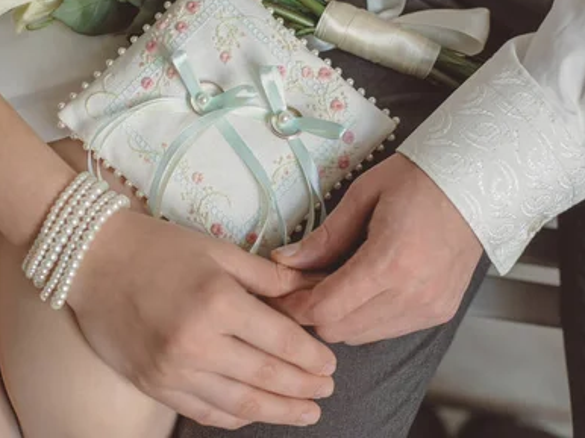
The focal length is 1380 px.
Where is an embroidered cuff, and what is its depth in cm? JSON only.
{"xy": [502, 156], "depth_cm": 62.6}
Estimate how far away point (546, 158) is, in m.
0.630
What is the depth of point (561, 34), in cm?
63.5
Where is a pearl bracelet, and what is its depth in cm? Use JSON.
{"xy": [70, 235], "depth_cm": 62.7}
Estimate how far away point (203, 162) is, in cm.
64.9
